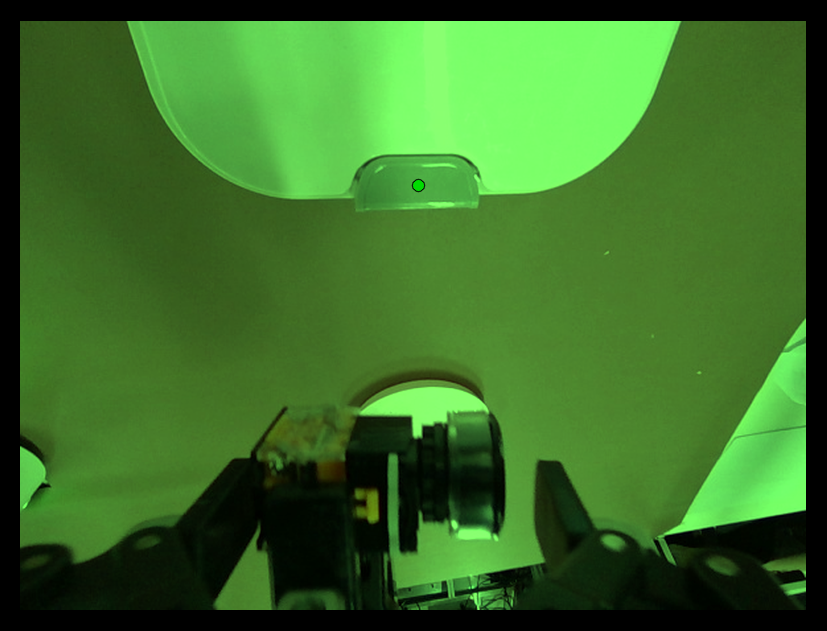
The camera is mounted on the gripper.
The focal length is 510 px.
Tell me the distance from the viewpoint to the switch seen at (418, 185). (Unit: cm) 25.8
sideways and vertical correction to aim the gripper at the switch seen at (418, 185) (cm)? right by 0.5 and up by 11.1
